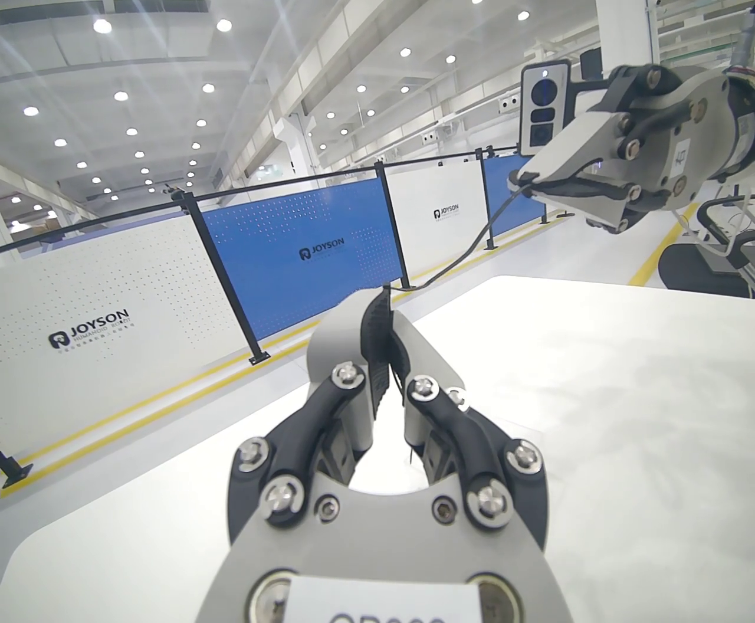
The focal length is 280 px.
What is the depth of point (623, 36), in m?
2.639
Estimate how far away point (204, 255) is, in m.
1.814
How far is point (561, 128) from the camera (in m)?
0.204
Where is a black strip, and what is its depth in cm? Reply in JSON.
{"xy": [190, 202], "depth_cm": 169.9}
